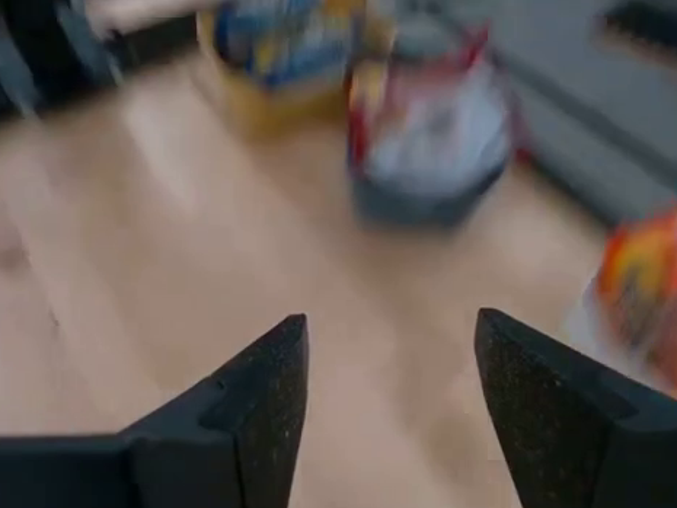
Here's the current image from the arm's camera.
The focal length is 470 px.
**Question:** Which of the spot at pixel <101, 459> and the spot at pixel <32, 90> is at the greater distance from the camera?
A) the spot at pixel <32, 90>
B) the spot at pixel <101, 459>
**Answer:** A

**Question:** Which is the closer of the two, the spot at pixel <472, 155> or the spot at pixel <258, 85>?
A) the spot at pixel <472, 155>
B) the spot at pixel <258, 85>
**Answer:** A

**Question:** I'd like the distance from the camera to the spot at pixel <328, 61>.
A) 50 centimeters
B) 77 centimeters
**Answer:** A

